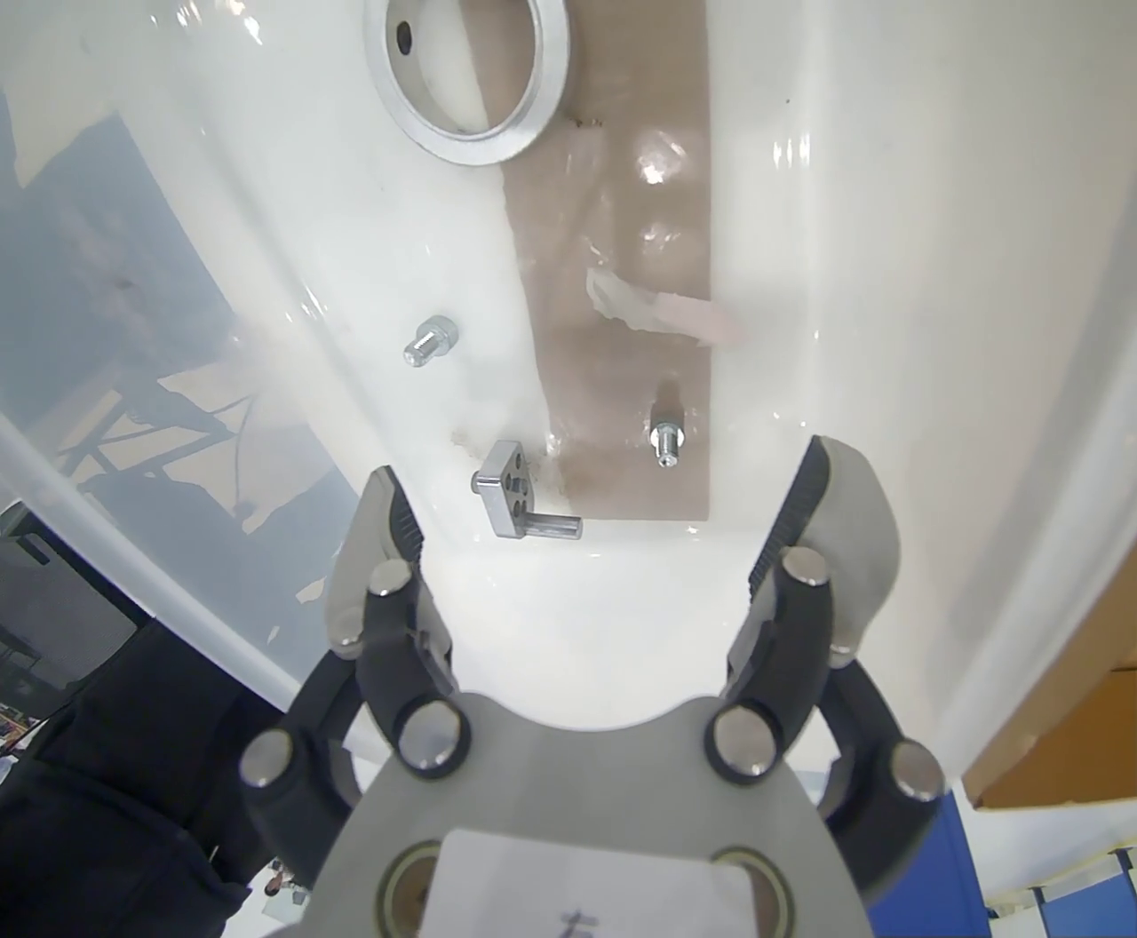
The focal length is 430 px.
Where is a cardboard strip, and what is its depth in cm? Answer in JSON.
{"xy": [614, 186], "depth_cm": 11.8}
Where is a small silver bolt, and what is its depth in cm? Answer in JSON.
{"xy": [436, 337], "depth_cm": 14.6}
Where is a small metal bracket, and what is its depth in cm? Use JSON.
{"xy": [503, 483], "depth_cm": 15.9}
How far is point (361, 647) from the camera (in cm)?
7.4
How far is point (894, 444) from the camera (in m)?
0.155
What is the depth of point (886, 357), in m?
0.136
